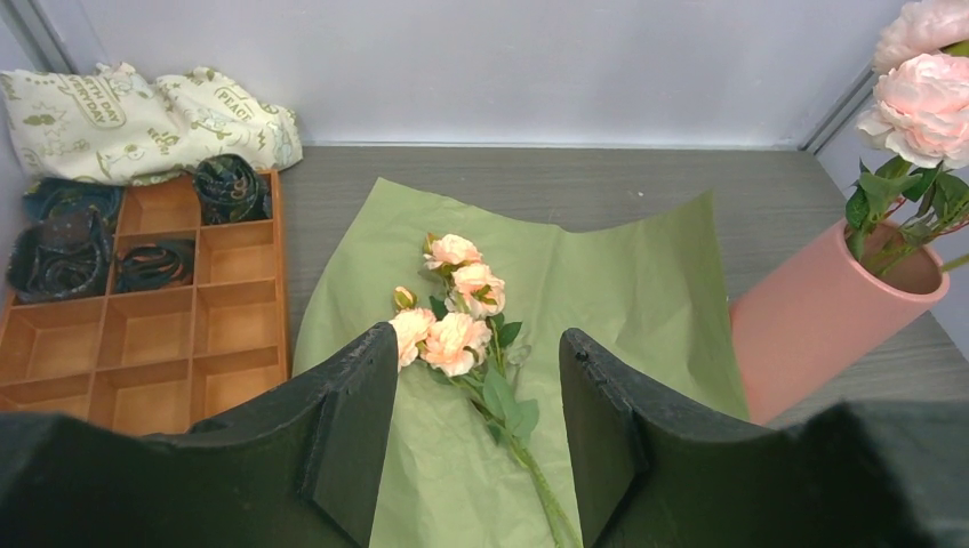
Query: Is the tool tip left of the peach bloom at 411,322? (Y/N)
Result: N
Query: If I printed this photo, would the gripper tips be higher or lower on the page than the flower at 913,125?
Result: lower
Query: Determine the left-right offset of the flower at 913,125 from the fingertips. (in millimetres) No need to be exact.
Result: 270 to the right
